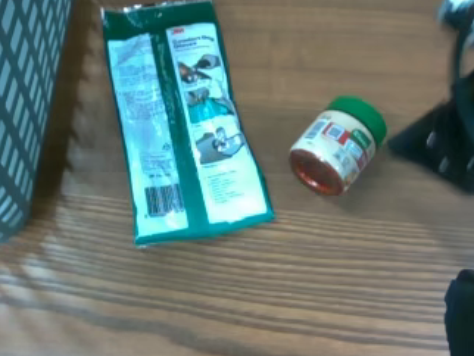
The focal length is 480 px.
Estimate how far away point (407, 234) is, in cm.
47.9
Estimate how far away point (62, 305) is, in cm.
44.0
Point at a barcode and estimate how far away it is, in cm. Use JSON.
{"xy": [162, 197], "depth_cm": 47.2}
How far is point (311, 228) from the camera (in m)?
0.479
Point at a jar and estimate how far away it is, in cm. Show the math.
Position in the image: (333, 152)
Edges: (306, 185), (370, 106)
Apparent size = √((370 − 306)² + (185 − 106)²) = 102 px
Physical size ≈ 10.0 cm
Distance from the camera = focal length × physical size / apparent size = 480 × 10.0 / 102 = 47.1 cm
